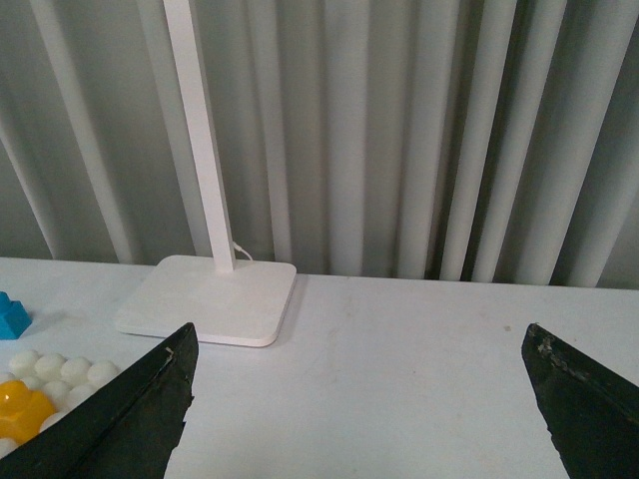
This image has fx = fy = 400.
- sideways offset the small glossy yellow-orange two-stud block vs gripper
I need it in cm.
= 25.3 to the left
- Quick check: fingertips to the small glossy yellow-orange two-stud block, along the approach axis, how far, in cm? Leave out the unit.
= 13.8
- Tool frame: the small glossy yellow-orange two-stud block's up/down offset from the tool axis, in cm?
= 21.2 down
